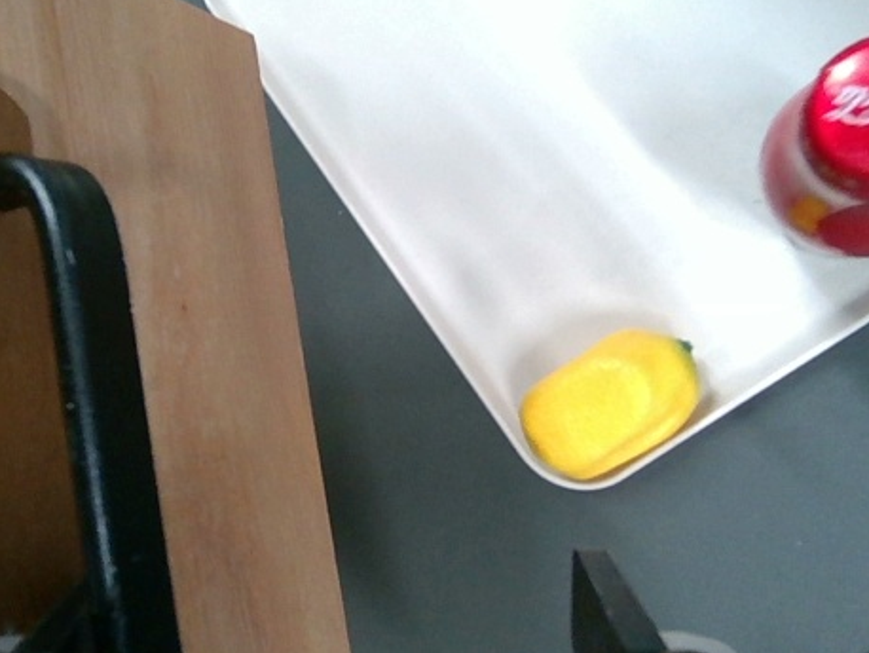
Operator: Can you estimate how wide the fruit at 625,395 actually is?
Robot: 2 inches.
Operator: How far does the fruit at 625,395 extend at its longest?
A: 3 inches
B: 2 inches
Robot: A: 3 inches
